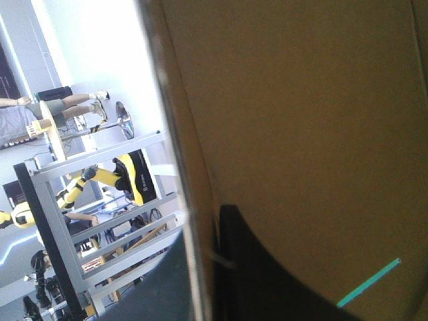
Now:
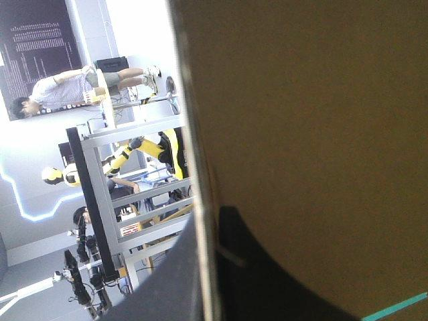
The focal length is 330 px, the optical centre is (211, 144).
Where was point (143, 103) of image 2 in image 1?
[92, 131]
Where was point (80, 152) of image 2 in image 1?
[32, 188]
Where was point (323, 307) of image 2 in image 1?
on the gripper
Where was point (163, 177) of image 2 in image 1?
[122, 205]
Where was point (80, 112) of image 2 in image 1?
[24, 148]
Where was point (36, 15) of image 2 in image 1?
out of view
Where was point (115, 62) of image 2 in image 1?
[58, 93]
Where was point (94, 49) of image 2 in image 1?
[34, 81]
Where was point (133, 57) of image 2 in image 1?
[78, 84]
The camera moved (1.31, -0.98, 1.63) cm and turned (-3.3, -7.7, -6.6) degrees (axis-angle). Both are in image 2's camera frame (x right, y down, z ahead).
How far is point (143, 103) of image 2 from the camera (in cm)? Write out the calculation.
In image 1: (92, 131)
Lens distortion: small
Corrected for the turn = (92, 131) rotated by (3.3, 7.7, 6.6) degrees = (143, 102)
Shift in y = 102 - 103 = -1 px, too small to triangulate
Depth: about 342.9 cm
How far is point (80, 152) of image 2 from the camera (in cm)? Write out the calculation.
In image 1: (32, 188)
Lens distortion: small
Corrected for the turn = (32, 188) rotated by (3.3, 7.7, 6.6) degrees = (84, 150)
Shift in x = 84 - 80 = 4 px, too small to triangulate
Depth: about 147.0 cm
